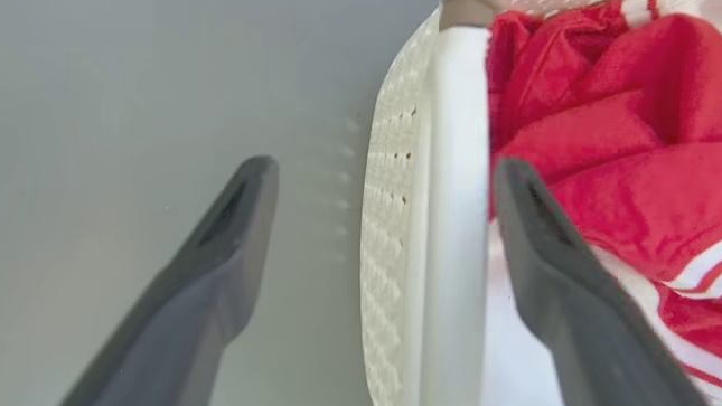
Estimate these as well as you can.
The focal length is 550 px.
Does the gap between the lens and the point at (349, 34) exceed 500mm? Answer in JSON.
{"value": false}
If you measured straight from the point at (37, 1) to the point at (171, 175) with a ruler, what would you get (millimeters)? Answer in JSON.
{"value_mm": 90}
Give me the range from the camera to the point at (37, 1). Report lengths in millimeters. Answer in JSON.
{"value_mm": 215}
